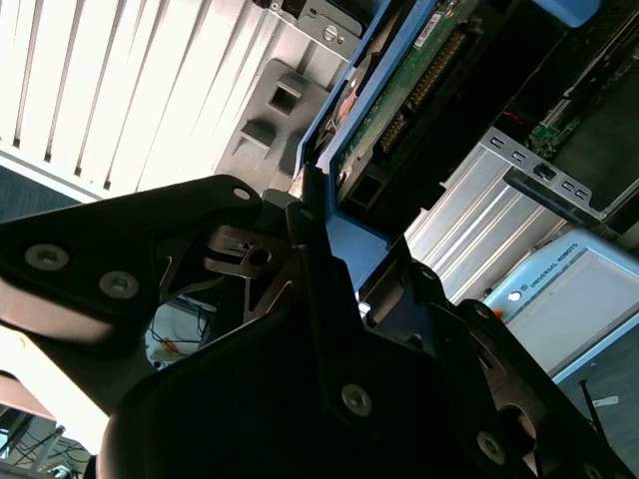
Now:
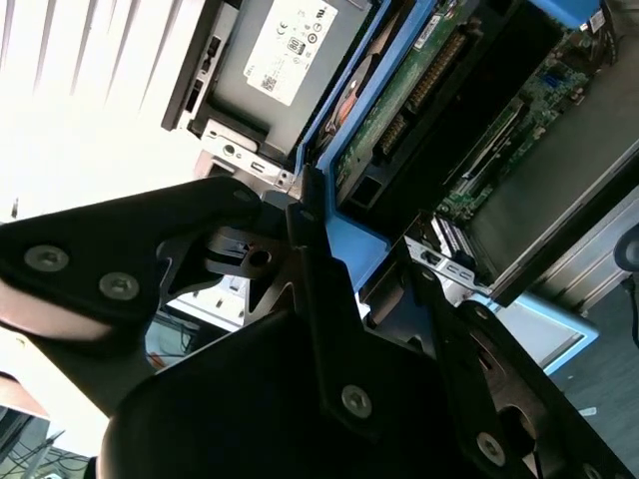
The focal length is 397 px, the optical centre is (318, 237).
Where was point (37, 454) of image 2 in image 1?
[45, 445]
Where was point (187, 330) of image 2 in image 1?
[204, 313]
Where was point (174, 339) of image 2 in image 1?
[189, 324]
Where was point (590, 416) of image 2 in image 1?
[610, 405]
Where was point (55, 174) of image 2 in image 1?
[94, 108]
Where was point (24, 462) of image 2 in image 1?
[31, 453]
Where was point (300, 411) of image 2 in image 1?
on the gripper
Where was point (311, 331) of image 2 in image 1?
on the gripper
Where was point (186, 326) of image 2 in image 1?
[203, 308]
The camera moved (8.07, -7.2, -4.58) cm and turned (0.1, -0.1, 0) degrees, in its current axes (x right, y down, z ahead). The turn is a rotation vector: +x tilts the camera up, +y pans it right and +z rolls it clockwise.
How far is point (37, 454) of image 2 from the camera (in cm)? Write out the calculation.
Match in image 1: (45, 445)
Lens distortion: small
With the camera's turn undone = (45, 445) rotated by (-0.1, 0.1, 0) degrees = (46, 446)
Parallax in x = 46 - 37 = 9 px, too small to triangulate
Depth by eye ≈ 211.5 cm
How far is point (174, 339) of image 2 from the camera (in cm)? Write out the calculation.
Match in image 1: (189, 324)
Lens distortion: small
With the camera's turn undone = (189, 324) rotated by (-0.1, 0.1, 0) degrees = (190, 325)
Parallax in x = 190 - 174 = 16 px
Pixels from centre = 190 - 318 = -128 px
Depth = (focal length × move right - pixels from centre × move ahead) / parallax = (397 × 8.07 - (-128) × (-4.58)) / 16 = (3203.79 - 586.24) / 16 = 2617.55 / 16 = 163.6 cm
